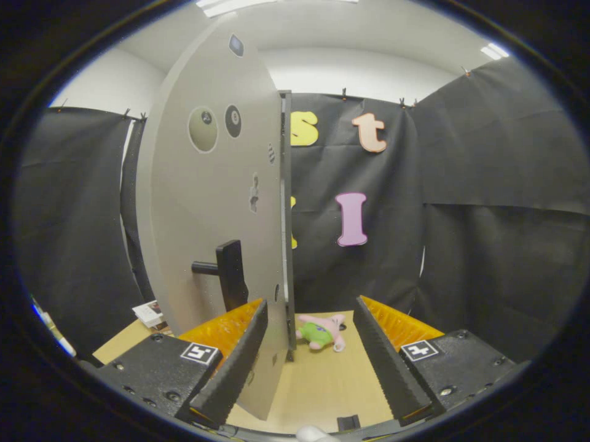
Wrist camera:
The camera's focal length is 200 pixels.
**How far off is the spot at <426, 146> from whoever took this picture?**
about 33.3 inches

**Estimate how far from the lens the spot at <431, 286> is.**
about 34.1 inches

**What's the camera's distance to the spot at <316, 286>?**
about 42.2 inches

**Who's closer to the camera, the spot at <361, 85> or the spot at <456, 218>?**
the spot at <456, 218>

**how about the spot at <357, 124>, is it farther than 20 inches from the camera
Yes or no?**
yes

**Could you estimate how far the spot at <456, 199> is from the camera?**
about 27.1 inches

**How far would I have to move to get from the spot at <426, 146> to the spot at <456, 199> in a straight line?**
about 15.6 inches

